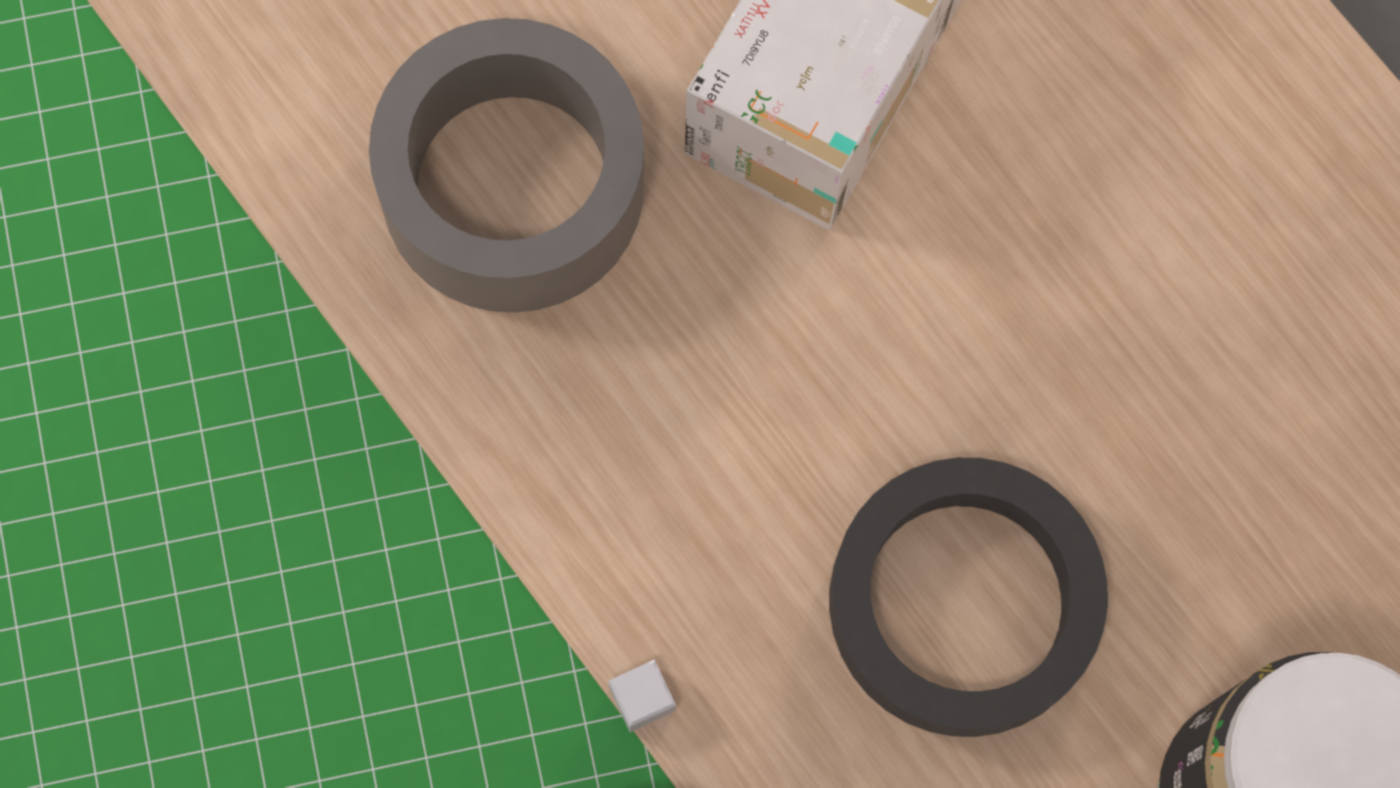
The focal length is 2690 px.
- farthest of the spot at [1250, 711] and the spot at [1061, 240]: spot at [1061, 240]
- the cube at [642, 695] depth estimate (millimeters): 1015
- estimated depth of the spot at [1067, 690] (millimeters): 1014
- lens-to-spot at [1096, 574] distance (millimeters): 1025
